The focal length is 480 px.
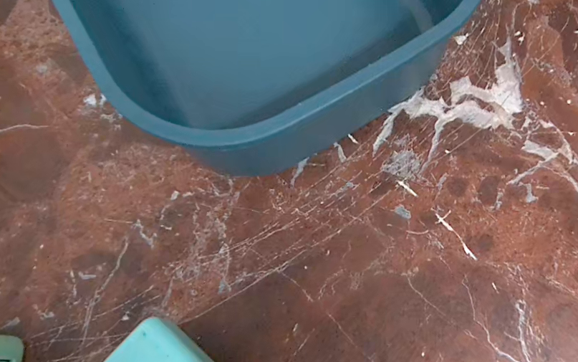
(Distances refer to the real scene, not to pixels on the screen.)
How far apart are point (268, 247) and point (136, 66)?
101 millimetres

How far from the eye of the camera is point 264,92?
0.25 metres

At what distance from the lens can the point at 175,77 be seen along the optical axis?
10.11 inches

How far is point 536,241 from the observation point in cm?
21.0

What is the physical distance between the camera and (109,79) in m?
0.19

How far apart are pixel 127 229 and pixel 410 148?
0.445ft

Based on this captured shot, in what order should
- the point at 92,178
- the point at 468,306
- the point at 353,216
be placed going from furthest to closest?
the point at 92,178 > the point at 353,216 > the point at 468,306

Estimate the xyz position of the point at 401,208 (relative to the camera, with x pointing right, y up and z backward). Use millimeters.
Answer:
(55, -12, -225)

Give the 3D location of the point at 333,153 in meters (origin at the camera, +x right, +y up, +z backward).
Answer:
(0.023, 0.013, -0.238)

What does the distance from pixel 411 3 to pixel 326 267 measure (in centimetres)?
13.9

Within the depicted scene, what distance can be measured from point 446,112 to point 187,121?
127 mm

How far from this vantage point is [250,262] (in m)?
0.23

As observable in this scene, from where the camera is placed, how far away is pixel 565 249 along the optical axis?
0.679 feet

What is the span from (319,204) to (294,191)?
14 millimetres

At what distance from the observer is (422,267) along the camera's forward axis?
0.704 ft

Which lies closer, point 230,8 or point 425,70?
point 425,70

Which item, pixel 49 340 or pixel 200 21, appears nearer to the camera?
pixel 49 340

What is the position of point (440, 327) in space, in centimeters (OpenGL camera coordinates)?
(6.8, -6.1, -20.5)

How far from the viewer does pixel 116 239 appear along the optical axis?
23.9 centimetres

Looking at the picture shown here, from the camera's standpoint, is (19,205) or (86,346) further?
(19,205)

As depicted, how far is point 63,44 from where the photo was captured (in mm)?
275

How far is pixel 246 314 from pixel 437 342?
85 mm

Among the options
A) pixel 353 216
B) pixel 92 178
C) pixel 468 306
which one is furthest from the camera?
pixel 92 178
